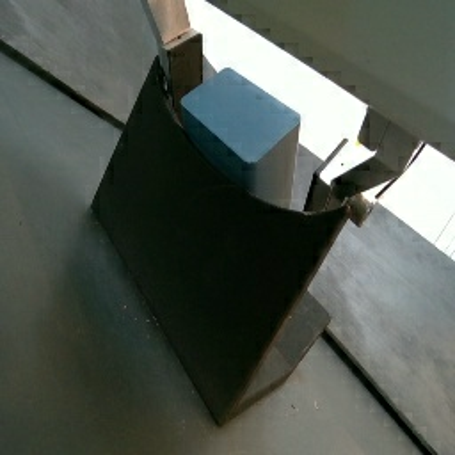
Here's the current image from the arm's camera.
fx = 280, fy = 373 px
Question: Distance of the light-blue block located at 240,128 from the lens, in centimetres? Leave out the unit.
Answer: 11.7

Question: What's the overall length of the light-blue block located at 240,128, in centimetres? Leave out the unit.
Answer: 5.7

